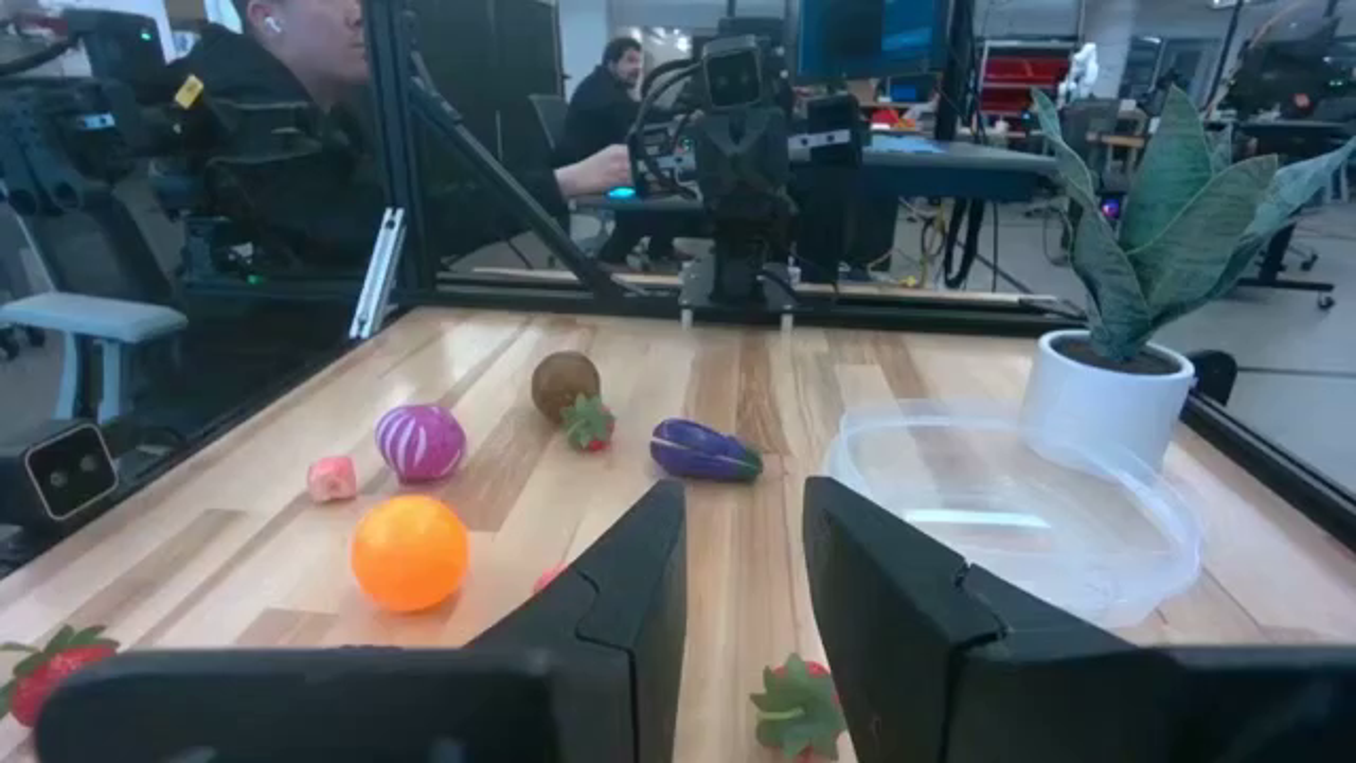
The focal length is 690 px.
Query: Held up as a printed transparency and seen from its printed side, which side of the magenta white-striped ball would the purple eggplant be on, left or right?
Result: right
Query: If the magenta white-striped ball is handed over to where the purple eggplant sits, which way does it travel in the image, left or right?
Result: right
